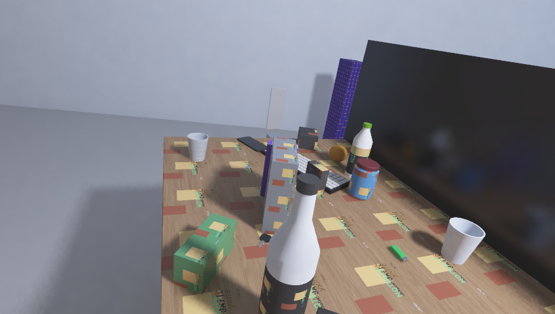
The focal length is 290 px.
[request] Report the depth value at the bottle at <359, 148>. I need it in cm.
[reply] 104.9 centimeters.
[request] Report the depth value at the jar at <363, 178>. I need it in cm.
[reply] 92.7 centimeters.
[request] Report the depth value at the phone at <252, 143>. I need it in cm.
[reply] 125.3 centimeters.
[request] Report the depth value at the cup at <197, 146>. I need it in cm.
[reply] 101.2 centimeters.
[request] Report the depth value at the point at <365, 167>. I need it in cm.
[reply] 91.6 centimeters.
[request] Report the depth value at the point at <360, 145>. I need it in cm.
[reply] 104.4 centimeters.
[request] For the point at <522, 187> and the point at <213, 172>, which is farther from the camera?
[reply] The point at <213, 172>.
